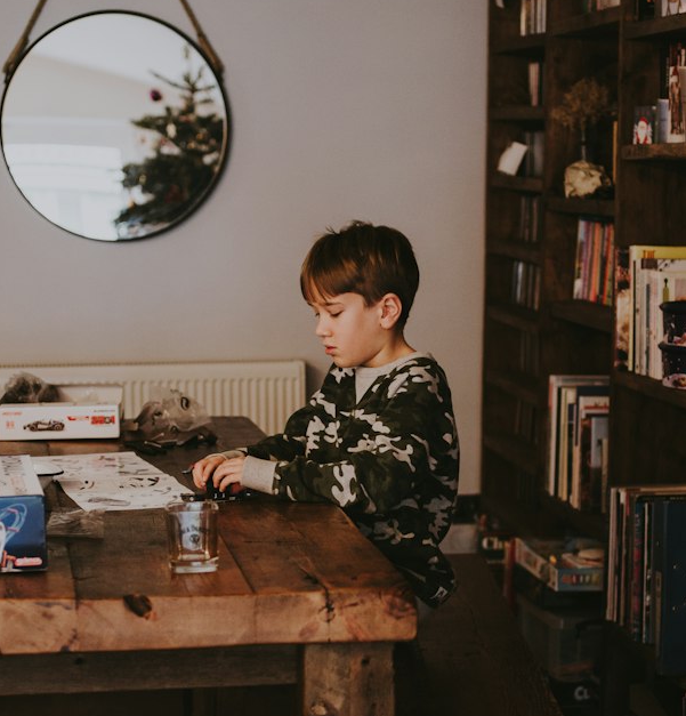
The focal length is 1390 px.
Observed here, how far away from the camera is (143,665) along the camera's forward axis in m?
1.62

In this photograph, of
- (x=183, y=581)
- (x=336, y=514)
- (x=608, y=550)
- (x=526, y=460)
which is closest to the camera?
(x=183, y=581)

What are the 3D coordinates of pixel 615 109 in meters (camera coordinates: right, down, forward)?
(0.73, -0.66, 3.75)

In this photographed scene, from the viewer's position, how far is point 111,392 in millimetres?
2813

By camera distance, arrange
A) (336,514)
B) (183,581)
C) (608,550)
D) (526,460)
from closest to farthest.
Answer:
(183,581) → (336,514) → (608,550) → (526,460)

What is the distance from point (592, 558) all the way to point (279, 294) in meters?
1.49

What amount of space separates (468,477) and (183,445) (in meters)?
2.23

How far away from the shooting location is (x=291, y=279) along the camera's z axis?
449cm

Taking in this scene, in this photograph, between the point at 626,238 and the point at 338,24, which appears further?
the point at 338,24

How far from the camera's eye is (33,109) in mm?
4277

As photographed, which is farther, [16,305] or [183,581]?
[16,305]

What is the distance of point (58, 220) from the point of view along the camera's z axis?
434 cm

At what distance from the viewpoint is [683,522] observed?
292cm

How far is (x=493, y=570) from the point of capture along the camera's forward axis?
4.07m

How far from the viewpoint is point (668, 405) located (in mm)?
3242

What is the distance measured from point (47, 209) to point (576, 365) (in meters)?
1.69

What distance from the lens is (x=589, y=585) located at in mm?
3447

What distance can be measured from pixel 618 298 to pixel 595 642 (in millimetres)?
905

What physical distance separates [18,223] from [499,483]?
1.76m

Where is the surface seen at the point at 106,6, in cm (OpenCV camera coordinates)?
(-72, -106, 429)

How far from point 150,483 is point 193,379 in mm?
2124

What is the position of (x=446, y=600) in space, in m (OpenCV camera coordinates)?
(0.18, 0.41, 2.36)

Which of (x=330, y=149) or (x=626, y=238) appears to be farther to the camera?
(x=330, y=149)
